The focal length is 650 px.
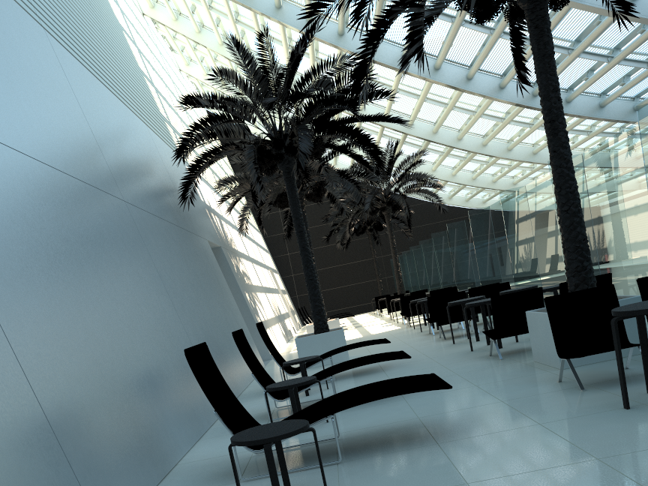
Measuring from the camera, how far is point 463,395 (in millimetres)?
6904

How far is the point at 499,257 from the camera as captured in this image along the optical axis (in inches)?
623

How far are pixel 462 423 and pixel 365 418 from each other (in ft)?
4.38

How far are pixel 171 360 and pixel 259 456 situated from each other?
238cm

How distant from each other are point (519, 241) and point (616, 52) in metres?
6.63

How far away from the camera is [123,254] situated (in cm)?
800

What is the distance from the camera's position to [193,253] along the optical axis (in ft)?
42.4

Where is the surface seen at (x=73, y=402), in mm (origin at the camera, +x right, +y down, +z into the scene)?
(-1873, 1172, 4715)

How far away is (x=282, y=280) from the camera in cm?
3821

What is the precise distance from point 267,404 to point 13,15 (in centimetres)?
556

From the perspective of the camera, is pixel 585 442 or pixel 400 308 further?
pixel 400 308

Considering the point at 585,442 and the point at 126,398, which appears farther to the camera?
the point at 126,398

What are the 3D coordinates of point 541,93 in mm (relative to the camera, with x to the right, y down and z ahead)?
(2510, -1675, 8138)

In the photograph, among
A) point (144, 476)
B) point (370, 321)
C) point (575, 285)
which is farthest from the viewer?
point (370, 321)

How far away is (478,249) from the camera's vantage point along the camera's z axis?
52.2 ft

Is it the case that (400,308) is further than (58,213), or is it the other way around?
(400,308)

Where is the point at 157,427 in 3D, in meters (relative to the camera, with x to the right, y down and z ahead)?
(-1.64, 1.78, 6.17)

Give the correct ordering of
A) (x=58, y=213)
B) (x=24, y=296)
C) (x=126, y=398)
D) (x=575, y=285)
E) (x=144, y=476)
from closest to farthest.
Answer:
(x=24, y=296), (x=144, y=476), (x=126, y=398), (x=58, y=213), (x=575, y=285)

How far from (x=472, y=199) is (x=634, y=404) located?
3362cm

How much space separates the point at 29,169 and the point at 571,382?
5.63m

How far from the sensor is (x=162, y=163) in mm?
14308

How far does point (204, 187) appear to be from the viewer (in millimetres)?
20169

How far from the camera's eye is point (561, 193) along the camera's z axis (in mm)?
7964
